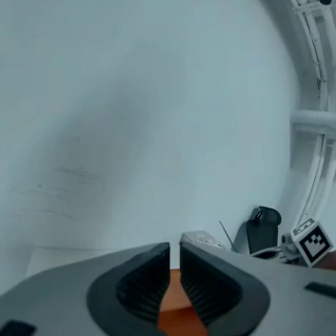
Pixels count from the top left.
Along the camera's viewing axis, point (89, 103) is 14.8 in out.
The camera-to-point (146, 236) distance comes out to 22.9 in.
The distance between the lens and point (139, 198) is 20.7 in.
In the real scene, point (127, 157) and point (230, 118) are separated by 21.6 in, point to point.
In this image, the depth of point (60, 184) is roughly 14.9 in.
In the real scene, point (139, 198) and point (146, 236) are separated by 7.5 in, point to point.
